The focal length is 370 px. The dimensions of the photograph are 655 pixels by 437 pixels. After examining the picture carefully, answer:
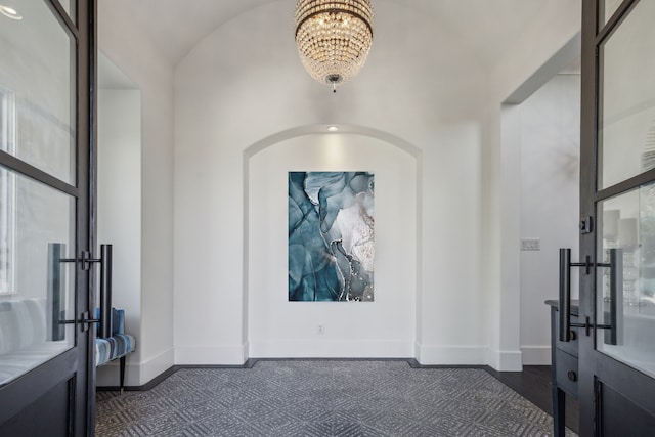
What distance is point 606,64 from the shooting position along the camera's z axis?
1.39 meters

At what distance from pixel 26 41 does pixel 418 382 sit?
11.2 feet

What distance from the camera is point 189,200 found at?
3742 millimetres

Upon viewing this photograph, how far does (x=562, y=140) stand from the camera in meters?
3.91

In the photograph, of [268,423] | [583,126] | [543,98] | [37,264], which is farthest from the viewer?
[543,98]

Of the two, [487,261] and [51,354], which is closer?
[51,354]

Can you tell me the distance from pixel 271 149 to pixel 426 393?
283cm

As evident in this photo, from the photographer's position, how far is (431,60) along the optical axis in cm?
380

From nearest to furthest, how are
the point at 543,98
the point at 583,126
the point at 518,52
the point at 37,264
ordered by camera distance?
the point at 37,264 < the point at 583,126 < the point at 518,52 < the point at 543,98

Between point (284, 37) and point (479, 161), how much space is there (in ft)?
7.79

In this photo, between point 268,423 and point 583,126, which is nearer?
point 583,126

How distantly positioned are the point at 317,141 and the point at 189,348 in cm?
254

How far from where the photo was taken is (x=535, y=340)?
3857mm

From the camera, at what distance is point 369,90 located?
377 cm

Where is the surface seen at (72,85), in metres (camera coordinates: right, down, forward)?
(-1.02, -0.53, 1.46)

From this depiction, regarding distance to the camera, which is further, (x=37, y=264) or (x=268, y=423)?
(x=268, y=423)

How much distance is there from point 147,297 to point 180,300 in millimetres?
481

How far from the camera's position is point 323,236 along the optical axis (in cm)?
403

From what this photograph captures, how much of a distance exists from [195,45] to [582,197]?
3694 millimetres

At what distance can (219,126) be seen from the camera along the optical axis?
12.4 feet

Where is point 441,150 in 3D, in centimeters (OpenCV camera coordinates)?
(118, -70, 379)

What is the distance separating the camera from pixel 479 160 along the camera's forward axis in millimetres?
3789

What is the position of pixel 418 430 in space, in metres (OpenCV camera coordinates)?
(0.60, 1.41, 2.45)
